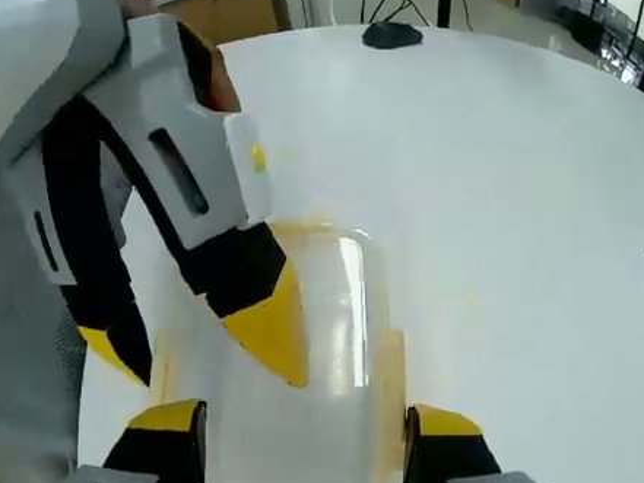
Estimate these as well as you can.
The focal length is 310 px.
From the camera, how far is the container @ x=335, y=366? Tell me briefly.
The container @ x=335, y=366 appears at a camera distance of 7.5 in.
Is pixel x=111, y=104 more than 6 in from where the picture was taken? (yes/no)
No.
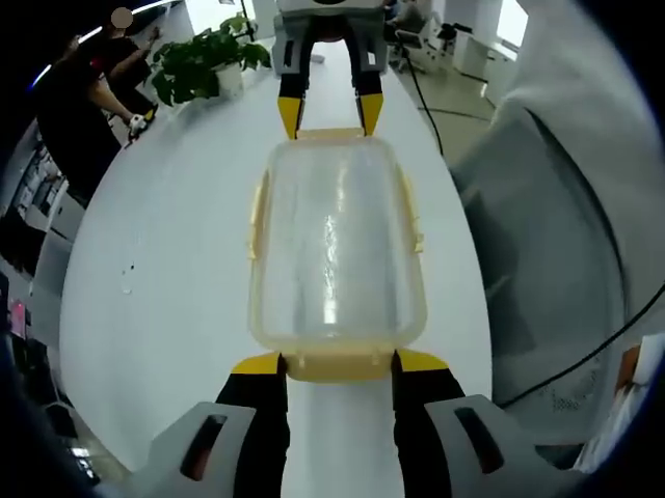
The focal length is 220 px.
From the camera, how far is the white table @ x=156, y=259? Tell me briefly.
The white table @ x=156, y=259 appears at a camera distance of 11.4 in.
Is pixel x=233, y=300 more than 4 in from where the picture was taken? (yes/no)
Yes.
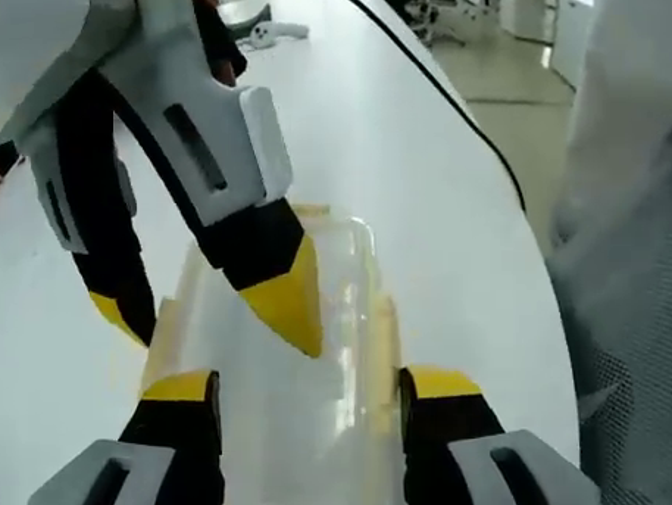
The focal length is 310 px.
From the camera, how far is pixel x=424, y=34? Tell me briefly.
Pixel x=424, y=34 appears at a camera distance of 92.3 in.
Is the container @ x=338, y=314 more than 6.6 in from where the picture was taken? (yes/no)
Yes.
